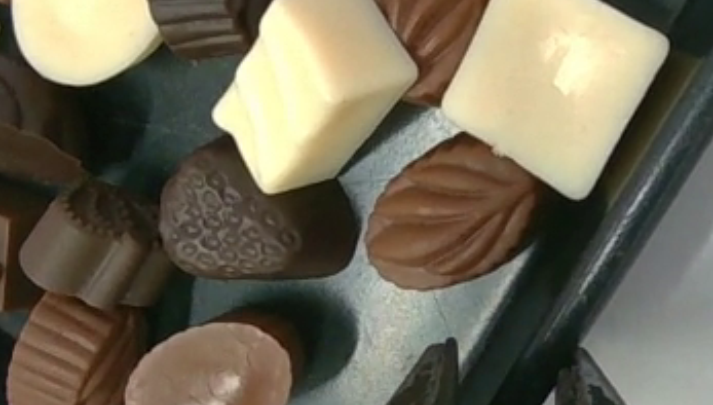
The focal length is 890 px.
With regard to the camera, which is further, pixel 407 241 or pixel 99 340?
pixel 99 340

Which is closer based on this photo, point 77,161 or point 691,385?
point 691,385

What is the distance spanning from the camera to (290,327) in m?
0.169

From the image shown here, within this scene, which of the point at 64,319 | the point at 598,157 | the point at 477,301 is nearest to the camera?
the point at 598,157

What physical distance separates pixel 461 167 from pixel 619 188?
0.026 meters

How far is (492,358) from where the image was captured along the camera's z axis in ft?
0.494

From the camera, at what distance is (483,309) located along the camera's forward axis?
0.156 metres

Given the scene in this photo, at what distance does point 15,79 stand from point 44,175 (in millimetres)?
19

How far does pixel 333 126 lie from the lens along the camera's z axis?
142mm

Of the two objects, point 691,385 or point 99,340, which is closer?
point 691,385

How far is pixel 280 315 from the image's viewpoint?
17.5 centimetres

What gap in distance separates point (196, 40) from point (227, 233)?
0.109ft

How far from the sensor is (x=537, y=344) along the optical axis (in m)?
0.132

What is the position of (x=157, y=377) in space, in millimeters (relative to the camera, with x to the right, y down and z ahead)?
(-36, 33, 173)

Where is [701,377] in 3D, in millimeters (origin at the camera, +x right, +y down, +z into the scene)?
(59, 30, 144)

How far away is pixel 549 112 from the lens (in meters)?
0.128

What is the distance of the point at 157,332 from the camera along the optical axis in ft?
0.610

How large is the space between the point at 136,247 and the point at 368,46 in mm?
62

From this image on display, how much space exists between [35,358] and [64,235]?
26 mm

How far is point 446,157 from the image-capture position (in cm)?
14.1

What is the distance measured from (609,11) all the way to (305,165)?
0.056m

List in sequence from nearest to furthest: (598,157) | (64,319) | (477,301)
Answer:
(598,157) → (477,301) → (64,319)

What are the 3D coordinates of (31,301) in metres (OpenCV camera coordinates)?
(-0.065, 0.021, 0.195)
